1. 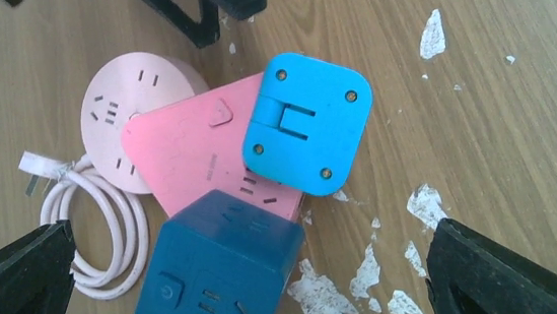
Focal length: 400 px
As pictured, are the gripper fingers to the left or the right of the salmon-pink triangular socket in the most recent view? Right
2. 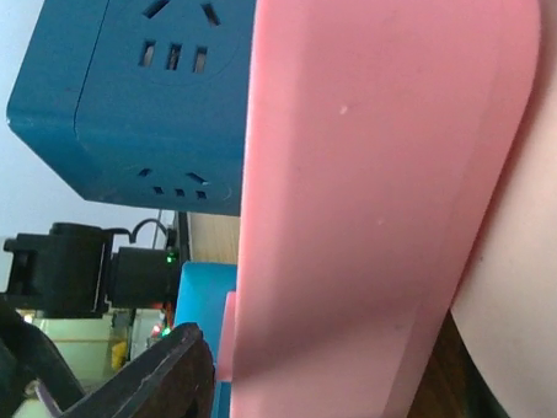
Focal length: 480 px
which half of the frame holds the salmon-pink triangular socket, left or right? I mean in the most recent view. Right
